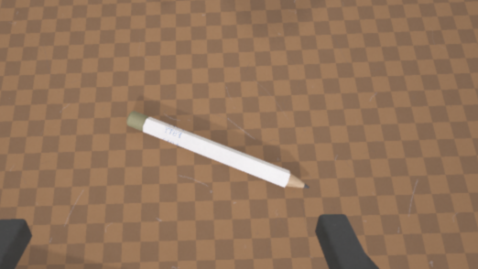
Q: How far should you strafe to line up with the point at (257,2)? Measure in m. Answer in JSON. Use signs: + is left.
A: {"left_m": -0.050}
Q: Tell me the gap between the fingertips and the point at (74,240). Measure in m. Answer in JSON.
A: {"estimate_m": 0.113}
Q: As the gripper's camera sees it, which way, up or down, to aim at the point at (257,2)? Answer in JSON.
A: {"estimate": "up"}
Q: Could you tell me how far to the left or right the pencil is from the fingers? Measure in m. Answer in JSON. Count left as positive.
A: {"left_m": -0.017}
